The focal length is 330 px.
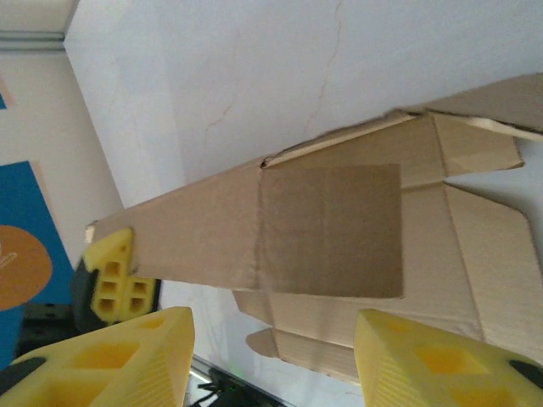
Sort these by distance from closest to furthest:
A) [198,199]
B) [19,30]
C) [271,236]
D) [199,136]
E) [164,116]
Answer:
[271,236]
[198,199]
[199,136]
[164,116]
[19,30]

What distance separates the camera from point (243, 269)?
5.13 inches

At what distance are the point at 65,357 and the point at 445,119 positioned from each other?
0.782 feet

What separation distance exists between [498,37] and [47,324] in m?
0.339

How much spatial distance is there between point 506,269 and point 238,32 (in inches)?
12.06

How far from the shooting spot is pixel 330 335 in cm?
37.3

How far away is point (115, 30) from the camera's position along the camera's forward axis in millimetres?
511

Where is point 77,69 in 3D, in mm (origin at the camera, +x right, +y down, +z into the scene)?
(-398, -277, 683)

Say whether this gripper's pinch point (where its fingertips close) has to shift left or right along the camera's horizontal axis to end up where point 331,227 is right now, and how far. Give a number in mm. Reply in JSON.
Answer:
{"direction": "right", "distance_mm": 20}

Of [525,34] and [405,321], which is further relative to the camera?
[525,34]

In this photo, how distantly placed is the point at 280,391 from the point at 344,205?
47.5cm

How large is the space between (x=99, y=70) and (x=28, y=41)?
0.224 meters

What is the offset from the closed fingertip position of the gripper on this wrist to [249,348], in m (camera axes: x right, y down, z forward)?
(-0.034, 0.196, 0.431)

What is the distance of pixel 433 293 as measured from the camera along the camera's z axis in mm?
267

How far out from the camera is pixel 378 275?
104mm

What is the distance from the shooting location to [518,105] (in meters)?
0.190

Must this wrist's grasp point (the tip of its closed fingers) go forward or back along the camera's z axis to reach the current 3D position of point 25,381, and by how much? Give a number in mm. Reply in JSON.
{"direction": "back", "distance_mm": 38}

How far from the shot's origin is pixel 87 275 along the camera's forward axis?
0.711ft

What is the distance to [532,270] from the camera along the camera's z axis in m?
0.212

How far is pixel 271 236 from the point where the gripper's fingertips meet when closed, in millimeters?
37

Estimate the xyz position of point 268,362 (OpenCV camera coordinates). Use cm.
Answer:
(-0.2, 23.7, 49.4)

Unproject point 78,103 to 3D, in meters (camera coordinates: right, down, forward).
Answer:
(-0.432, -0.227, 0.747)

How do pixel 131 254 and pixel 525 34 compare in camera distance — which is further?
pixel 131 254

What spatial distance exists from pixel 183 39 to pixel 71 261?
1.800 ft

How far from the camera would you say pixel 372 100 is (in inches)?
9.98

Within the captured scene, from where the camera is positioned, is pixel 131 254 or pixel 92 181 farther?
pixel 92 181

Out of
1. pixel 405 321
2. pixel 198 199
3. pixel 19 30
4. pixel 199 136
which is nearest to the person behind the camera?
pixel 405 321
